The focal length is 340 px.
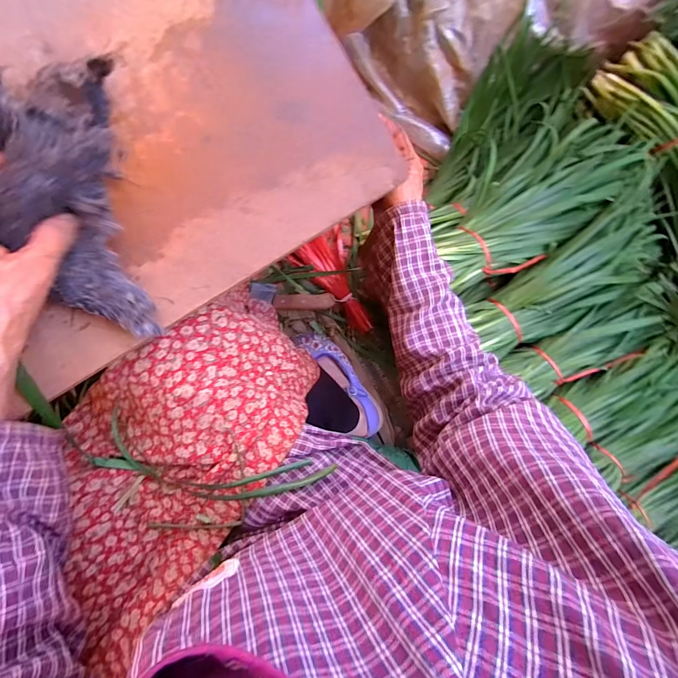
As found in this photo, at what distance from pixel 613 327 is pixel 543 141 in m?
0.303

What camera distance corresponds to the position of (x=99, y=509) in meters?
0.348

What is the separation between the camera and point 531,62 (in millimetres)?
590

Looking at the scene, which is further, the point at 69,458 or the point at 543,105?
the point at 543,105

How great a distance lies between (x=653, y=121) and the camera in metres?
0.545

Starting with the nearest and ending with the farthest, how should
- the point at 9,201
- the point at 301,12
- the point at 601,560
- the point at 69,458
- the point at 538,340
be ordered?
the point at 601,560, the point at 9,201, the point at 301,12, the point at 69,458, the point at 538,340

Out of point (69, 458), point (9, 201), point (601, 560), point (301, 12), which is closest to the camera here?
point (601, 560)

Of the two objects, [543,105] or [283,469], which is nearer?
[283,469]

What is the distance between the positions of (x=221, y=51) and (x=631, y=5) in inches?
25.59

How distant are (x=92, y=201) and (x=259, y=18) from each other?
0.707 ft

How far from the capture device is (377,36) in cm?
63.5

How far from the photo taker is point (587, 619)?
144mm

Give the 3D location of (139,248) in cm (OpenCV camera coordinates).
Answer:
(-16.8, -7.5, 28.6)

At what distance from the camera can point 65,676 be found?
0.742ft

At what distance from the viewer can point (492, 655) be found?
0.145 metres

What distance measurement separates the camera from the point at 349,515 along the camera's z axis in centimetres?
24.1

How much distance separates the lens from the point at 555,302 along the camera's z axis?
1.666 ft

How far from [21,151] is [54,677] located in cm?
35.3

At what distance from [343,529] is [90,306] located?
25.1cm

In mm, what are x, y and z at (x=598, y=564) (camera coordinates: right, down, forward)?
(133, 116, 179)

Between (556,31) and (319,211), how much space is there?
1.917 ft

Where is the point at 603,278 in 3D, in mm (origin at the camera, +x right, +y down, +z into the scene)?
(392, -89, 519)

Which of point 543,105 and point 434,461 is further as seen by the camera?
point 543,105
